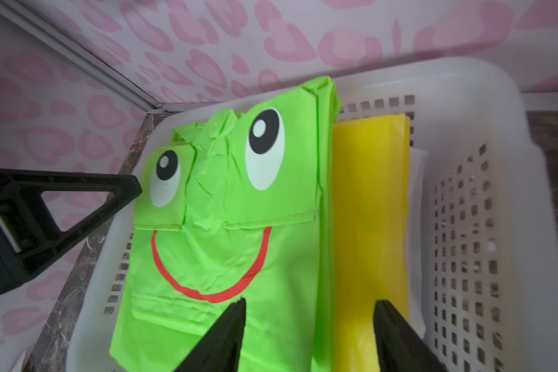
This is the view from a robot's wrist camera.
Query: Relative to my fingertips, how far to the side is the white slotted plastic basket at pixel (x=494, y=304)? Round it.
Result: Right 9 centimeters.
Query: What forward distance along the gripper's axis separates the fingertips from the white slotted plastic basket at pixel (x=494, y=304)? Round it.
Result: 1 centimeter.
